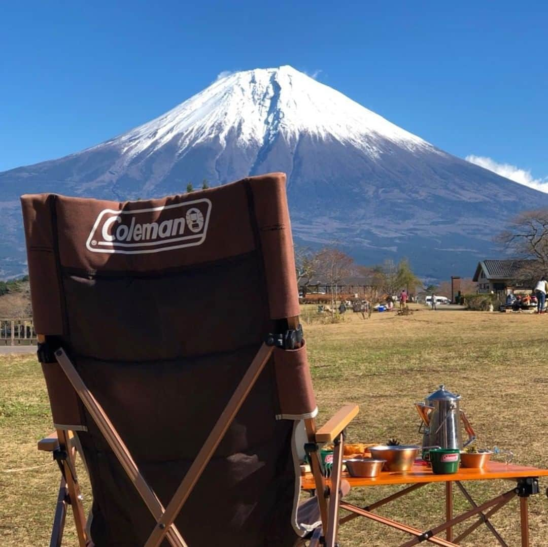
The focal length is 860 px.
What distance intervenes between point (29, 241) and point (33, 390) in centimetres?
901

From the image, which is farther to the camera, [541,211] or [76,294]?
[541,211]

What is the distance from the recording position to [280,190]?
2.61 metres

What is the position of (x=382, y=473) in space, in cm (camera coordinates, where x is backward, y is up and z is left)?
(-322, -75, -41)

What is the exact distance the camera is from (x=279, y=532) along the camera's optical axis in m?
2.68

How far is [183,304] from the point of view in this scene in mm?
2668

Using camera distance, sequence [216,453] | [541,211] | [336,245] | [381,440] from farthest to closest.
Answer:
[336,245] > [541,211] > [381,440] > [216,453]

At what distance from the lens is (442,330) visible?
21344mm

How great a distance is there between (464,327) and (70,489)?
67.0 feet

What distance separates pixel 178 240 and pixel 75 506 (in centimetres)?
96

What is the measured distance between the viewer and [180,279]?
270 cm

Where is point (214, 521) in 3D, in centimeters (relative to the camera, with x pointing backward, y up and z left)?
(-265, -77, 18)

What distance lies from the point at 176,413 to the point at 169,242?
0.54 metres

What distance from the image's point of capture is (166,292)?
8.86 ft

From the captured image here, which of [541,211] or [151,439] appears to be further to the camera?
[541,211]

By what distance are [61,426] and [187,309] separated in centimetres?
59

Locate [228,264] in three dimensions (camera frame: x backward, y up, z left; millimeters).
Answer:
(-2676, 29, 143)

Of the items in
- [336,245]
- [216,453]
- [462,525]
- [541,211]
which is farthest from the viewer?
[336,245]

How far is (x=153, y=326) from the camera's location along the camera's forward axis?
2.69 meters

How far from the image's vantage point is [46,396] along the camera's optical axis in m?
10.5

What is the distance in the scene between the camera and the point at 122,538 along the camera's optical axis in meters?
2.79

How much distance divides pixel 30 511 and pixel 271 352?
3.02 m

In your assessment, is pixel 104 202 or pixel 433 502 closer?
pixel 104 202
